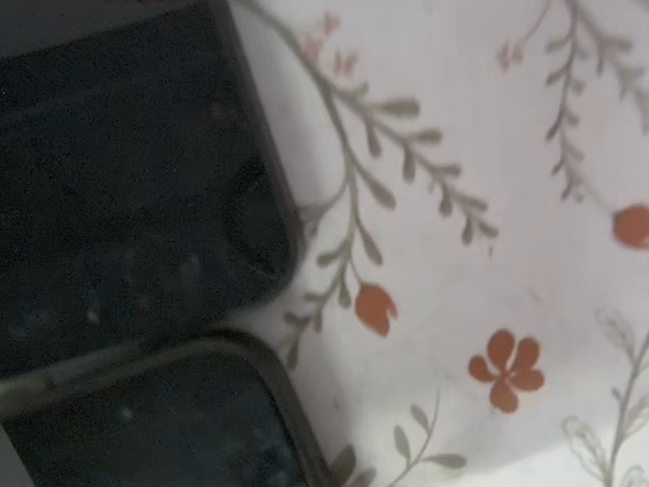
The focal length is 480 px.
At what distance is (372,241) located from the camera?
0.323ft

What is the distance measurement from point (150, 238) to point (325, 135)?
0.118 feet

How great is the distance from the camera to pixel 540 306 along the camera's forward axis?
94 millimetres

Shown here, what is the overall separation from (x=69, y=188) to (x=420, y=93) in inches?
2.52

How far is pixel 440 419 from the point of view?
10.1 centimetres

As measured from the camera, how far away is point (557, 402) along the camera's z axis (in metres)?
0.096

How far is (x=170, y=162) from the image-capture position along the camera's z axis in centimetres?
9.6

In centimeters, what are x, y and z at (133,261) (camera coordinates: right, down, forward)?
(-3.3, 0.4, 10.0)

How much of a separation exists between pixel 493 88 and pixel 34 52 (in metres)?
0.078

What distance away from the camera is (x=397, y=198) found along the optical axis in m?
0.096

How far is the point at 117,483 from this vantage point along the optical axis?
0.105 m

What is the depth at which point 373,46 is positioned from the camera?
9.4 cm

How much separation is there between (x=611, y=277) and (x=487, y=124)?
1.56 inches

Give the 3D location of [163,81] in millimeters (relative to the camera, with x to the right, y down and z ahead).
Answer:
(-25, -25, 94)

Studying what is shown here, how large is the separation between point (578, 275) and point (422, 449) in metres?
0.050

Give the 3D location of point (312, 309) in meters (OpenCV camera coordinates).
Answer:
(-0.001, 0.013, 0.103)

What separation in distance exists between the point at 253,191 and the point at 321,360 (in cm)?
3.5

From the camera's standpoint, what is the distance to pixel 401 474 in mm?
104
